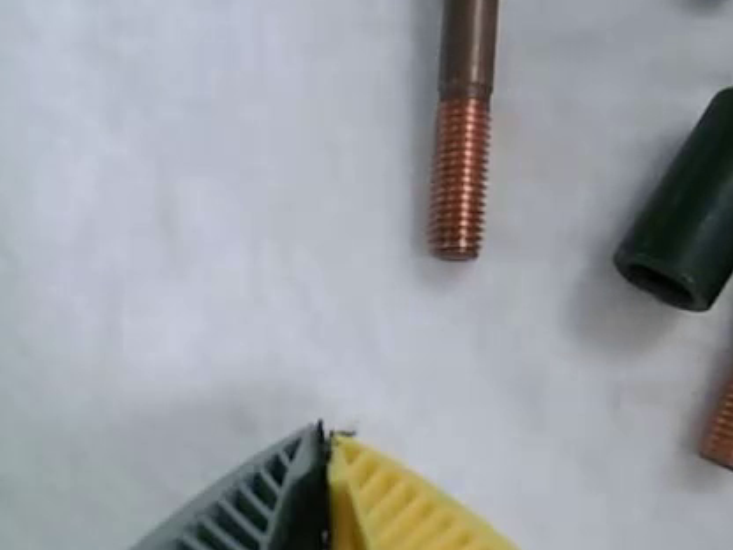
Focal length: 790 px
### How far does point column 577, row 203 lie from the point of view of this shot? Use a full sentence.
The depth of point column 577, row 203 is 145 mm.

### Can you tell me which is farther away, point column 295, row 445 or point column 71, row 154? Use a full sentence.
Of point column 295, row 445 and point column 71, row 154, the one farther from the camera is point column 71, row 154.

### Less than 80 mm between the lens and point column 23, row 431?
No

